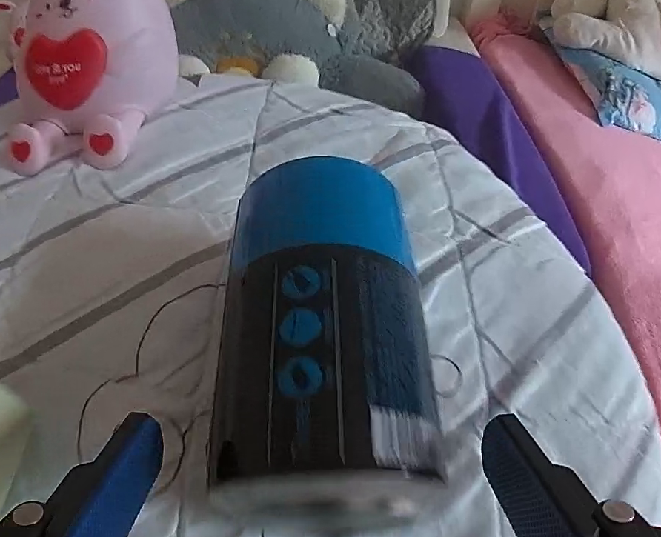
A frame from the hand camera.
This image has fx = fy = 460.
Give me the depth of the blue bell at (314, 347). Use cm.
Not visible.
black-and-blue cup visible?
Yes.
